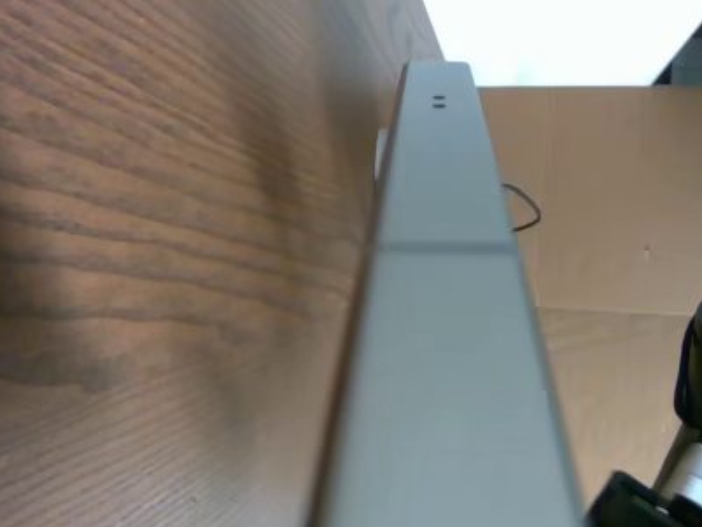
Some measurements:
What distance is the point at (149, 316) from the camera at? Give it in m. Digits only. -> 0.217
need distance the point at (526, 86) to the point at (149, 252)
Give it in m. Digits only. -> 0.959
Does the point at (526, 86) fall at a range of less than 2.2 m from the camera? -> yes
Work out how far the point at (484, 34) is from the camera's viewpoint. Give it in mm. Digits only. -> 814
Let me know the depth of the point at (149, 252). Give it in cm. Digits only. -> 21.4
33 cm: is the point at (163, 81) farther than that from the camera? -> no
